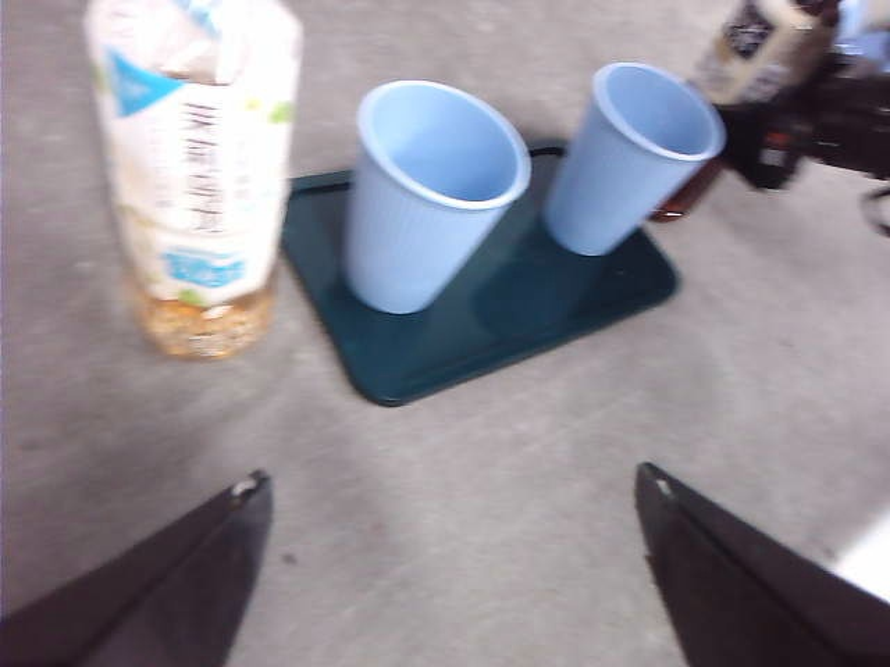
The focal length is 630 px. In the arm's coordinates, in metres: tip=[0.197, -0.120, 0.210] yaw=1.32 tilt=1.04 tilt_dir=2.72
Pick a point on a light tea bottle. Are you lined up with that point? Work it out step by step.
Light tea bottle: pixel (195, 168)
Where the gripper would land, going straight down: below the image
Gap right in the image ~ -0.080 m
Gap up in the image ~ 0.122 m
Image right, in the arm's axes = (cos(yaw), sin(yaw)) = (cos(1.32), sin(1.32)) = (0.248, 0.969)
Image up, in the arm's axes = (-sin(yaw), cos(yaw)) = (-0.969, 0.248)
Move = gap right * image right + gap up * image up = -0.080 * (0.248, 0.969) + 0.122 * (-0.969, 0.248) = (-0.138, -0.047) m
New position = tip + move = (0.197, -0.120) + (-0.138, -0.047) = (0.059, -0.167) m
Distance to move = sqrt((-0.138)**2 + (-0.047)**2) = 0.146 m
Lined up (within 0.02 m)? 0.146 >= 0.02, so no
